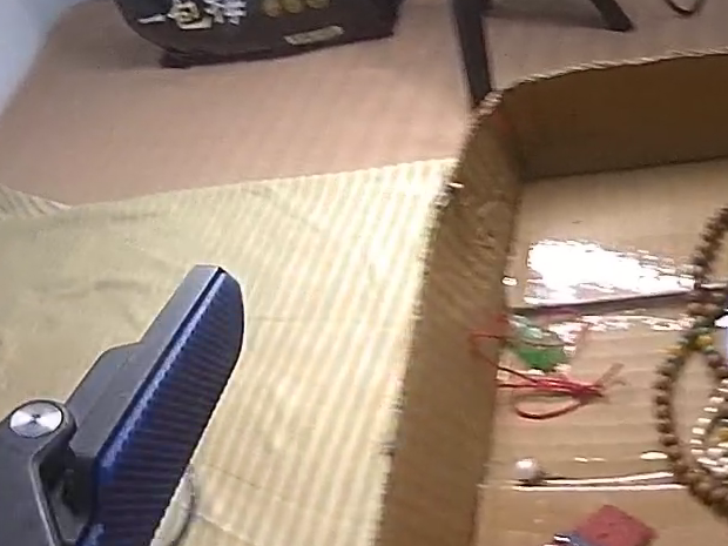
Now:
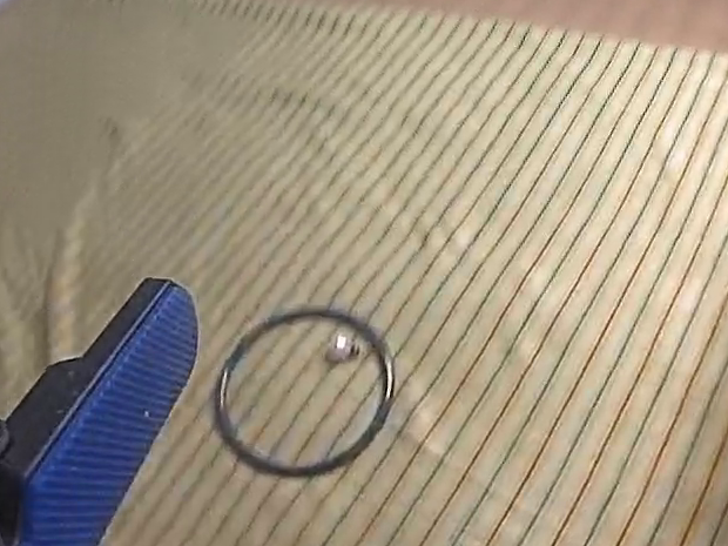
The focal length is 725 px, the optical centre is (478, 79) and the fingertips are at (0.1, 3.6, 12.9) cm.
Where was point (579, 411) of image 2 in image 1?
[321, 482]
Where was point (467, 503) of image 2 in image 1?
out of view
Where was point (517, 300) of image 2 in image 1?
[271, 406]
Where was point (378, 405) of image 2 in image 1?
[188, 505]
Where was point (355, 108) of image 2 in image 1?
[154, 282]
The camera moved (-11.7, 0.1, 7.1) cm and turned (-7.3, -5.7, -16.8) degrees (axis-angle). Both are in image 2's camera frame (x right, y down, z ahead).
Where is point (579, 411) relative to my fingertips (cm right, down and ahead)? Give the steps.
Same point in image 1: (321, 482)
Lens distortion: too large to triangulate
Depth ≈ 22.9 cm
Right of the camera ≈ 3.5 cm
Down from the camera ≈ 11.4 cm
From the fingertips = (right, down, depth) - fingertips = (3.5, 11.4, 22.9) - (0.1, 3.6, 12.9) = (3.4, 7.8, 10.0) cm
Between the fingers? no
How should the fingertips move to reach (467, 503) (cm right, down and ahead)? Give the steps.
Same point in image 1: out of view, so can't triangulate
Depth ≈ 21.0 cm
Right of the camera ≈ -0.3 cm
Down from the camera ≈ 14.0 cm
From the fingertips = (right, down, depth) - fingertips = (-0.3, 14.0, 21.0) - (0.1, 3.6, 12.9) = (-0.4, 10.4, 8.1) cm
Between the fingers? no
